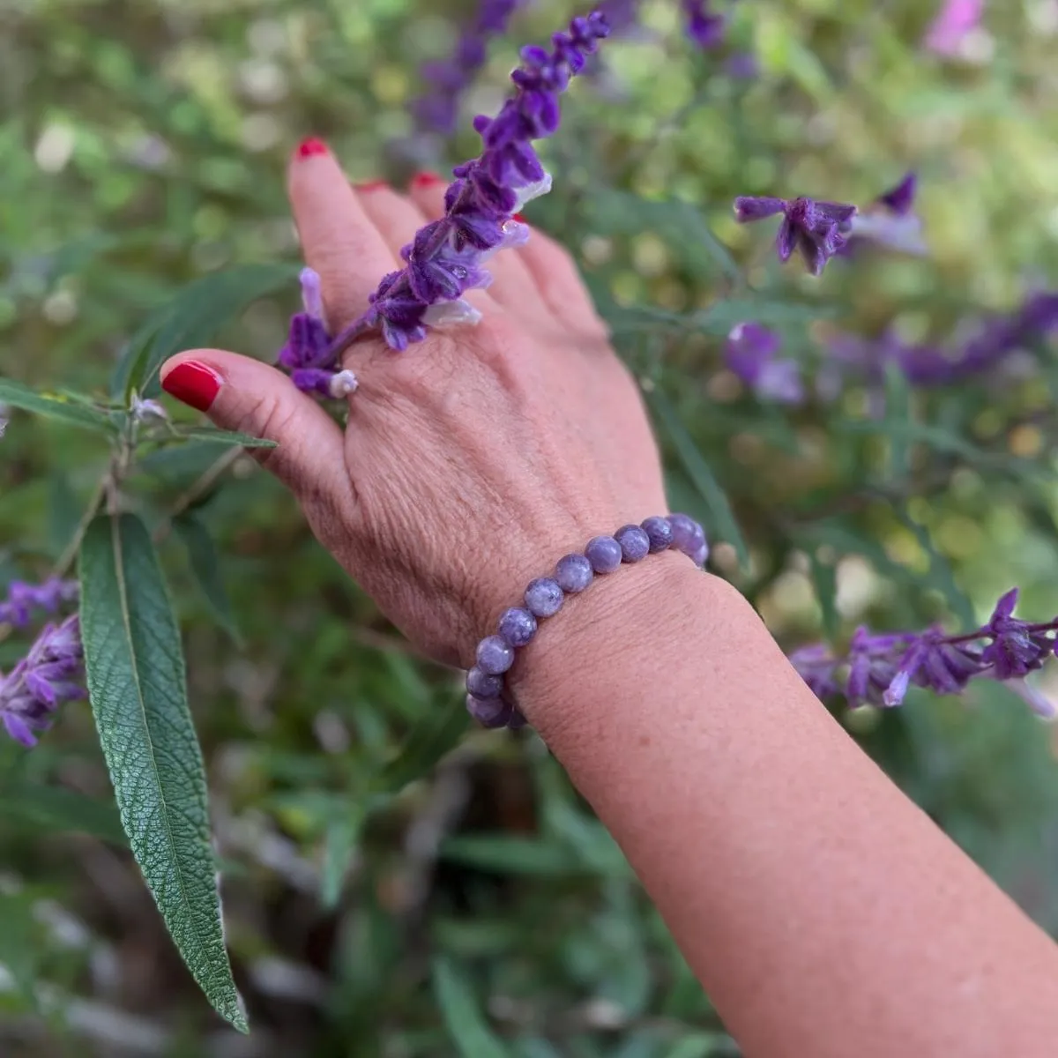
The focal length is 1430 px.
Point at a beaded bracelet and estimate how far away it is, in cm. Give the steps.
Position in the image: (554, 597)
Endpoints: (466, 692), (684, 514)
Size in the image = √((684 - 466)² + (692 - 514)²) = 281 px
True size ≈ 6.6 cm
Distance = focal length · true size / size in the image = 1430 · 6.6 / 281 = 33.6 cm
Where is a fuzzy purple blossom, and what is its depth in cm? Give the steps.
Position in the image: (478, 202)
Endpoints: (329, 367), (596, 11)
Size in the image = √((596 - 329)² + (367 - 11)²) = 445 px
True size ≈ 9.9 cm
Distance = focal length · true size / size in the image = 1430 · 9.9 / 445 = 31.8 cm
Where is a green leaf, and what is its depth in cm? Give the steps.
Position in the image: (152, 742)
Endpoints: (101, 518), (242, 1031)
Size in the image = √((242 - 101)² + (1031 - 518)²) = 532 px
True size ≈ 12.5 cm
Distance = focal length · true size / size in the image = 1430 · 12.5 / 532 = 33.6 cm
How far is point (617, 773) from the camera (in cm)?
31.1
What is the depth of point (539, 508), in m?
0.342
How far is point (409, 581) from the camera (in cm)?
34.8
